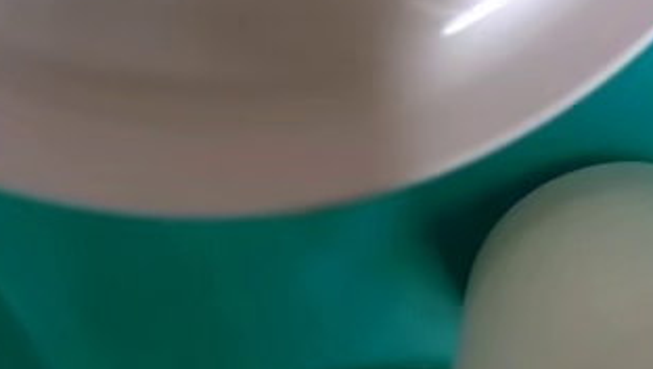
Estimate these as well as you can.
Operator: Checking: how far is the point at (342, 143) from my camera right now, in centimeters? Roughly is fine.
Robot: 11 centimeters
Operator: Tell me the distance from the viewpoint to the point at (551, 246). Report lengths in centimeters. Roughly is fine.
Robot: 10 centimeters
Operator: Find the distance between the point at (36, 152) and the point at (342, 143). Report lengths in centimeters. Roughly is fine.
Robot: 5 centimeters
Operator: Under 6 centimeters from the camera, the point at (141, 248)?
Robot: nope
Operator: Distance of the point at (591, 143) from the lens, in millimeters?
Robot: 126 millimeters
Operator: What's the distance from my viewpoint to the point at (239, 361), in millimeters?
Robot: 147 millimeters
